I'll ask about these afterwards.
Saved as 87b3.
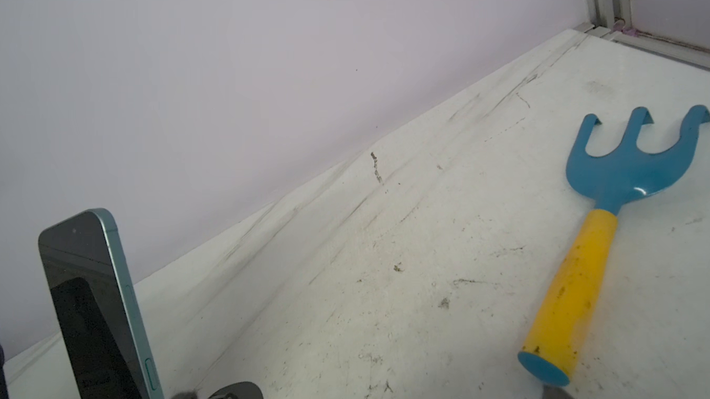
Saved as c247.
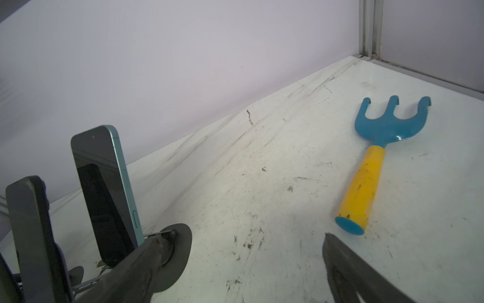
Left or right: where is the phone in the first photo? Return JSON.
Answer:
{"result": "left"}
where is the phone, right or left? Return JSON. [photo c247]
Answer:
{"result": "left"}
